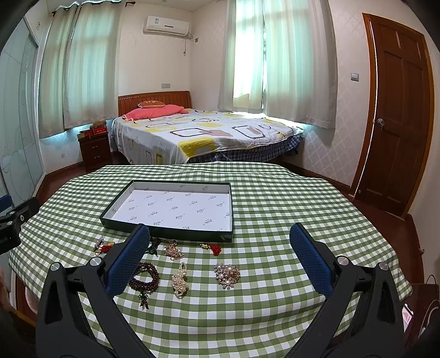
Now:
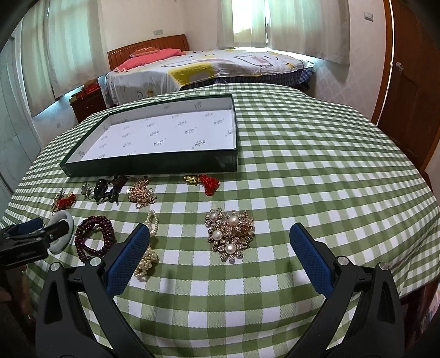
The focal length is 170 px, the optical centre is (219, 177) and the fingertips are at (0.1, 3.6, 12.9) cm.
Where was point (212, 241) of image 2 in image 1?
[218, 279]
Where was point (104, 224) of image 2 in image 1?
[149, 268]
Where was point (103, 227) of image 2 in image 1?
[149, 269]
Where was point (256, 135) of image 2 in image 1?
[244, 217]
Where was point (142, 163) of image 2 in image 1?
[171, 232]
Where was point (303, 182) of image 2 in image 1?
[271, 249]
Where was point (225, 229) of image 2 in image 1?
[225, 273]
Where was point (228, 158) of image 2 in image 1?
[227, 235]
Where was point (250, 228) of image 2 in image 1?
[238, 273]
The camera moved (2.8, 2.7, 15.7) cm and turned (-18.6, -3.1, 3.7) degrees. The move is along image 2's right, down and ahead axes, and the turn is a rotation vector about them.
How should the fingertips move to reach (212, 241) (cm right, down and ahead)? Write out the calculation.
Match in image 1: (218, 279)
Lens distortion: too large to triangulate
Estimated depth ≈ 15.0 cm
Right of the camera ≈ -0.7 cm
Down from the camera ≈ 5.9 cm
Offset = (right, down, depth) − fingertips = (-0.7, 5.9, 15.0) − (0.1, 3.6, 12.9) = (-0.8, 2.3, 2.1) cm
Between the fingers? no
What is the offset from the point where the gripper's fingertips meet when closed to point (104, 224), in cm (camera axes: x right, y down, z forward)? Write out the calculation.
Match in image 1: (149, 268)
Lens distortion: too large to triangulate
Estimated depth ≈ 15.4 cm
Right of the camera ≈ -13.1 cm
Down from the camera ≈ 5.3 cm
Offset = (right, down, depth) − fingertips = (-13.1, 5.3, 15.4) − (0.1, 3.6, 12.9) = (-13.2, 1.7, 2.5) cm
Between the fingers? no
